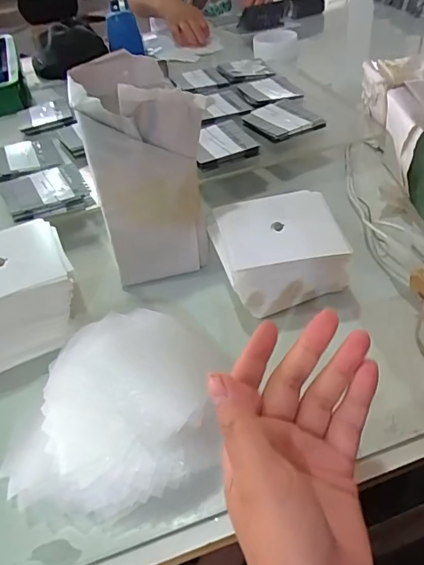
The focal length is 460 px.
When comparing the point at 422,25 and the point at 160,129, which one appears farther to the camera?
the point at 422,25

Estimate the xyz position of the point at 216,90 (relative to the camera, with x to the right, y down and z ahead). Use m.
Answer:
(0.007, -0.300, 0.712)

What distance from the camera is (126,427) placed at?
0.308m

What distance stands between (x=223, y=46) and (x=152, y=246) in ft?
2.519

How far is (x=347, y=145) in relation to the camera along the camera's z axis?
0.579 m

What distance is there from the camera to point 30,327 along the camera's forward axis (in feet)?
1.254

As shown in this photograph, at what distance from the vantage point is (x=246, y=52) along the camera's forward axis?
100.3 centimetres

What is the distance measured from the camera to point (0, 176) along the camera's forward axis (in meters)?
0.556

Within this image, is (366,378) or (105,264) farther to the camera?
(105,264)

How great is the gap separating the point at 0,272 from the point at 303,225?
0.862 ft

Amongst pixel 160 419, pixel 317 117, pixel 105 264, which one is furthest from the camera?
pixel 317 117

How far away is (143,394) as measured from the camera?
0.315m

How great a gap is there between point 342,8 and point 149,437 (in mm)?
1257

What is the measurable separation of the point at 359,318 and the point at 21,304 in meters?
0.292

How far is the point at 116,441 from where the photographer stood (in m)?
0.307

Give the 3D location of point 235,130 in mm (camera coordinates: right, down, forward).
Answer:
(30, -194, 579)

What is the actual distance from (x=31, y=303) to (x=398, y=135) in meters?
0.442

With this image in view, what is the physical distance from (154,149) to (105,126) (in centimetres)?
4.3

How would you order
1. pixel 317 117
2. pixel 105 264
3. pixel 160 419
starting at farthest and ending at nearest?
pixel 317 117 → pixel 105 264 → pixel 160 419

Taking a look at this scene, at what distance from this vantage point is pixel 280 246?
38.6 cm

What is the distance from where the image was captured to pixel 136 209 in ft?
1.367

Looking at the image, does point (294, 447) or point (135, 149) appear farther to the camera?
point (135, 149)

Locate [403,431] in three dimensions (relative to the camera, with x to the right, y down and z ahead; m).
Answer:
(0.141, 0.109, 0.334)
